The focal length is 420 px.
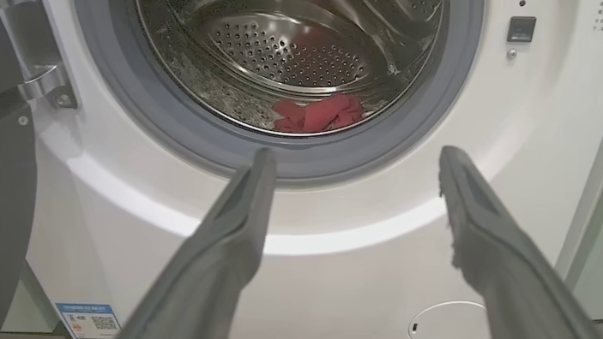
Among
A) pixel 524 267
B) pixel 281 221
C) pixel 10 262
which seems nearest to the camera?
pixel 524 267

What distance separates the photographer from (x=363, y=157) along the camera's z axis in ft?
1.403

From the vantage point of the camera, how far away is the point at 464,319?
21.61 inches

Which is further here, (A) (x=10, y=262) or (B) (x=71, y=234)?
(B) (x=71, y=234)

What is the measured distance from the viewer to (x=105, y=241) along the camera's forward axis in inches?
19.76

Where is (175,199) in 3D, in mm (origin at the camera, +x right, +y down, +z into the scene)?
(-131, 29, 480)

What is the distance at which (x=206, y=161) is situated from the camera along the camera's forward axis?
44.6 centimetres

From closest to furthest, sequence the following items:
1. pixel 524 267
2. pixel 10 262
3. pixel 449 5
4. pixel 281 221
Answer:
pixel 524 267 → pixel 449 5 → pixel 10 262 → pixel 281 221

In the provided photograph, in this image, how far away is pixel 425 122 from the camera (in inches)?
15.42

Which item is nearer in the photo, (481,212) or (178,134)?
(481,212)

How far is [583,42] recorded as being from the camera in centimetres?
30.7

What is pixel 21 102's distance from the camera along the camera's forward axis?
37.3 centimetres

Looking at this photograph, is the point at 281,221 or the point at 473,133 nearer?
the point at 473,133

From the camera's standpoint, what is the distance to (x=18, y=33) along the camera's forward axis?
357 mm

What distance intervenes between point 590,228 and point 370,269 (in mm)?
260

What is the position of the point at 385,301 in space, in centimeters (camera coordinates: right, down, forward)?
(10.5, 16.3, 53.6)

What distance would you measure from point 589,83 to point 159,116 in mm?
397

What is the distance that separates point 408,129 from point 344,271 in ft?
0.642

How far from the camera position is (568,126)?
14.10 inches

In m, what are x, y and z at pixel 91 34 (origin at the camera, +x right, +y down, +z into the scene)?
(-0.175, -0.114, 0.368)

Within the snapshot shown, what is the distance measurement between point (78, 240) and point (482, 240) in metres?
0.508

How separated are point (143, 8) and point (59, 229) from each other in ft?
0.847

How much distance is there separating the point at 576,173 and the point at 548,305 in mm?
404
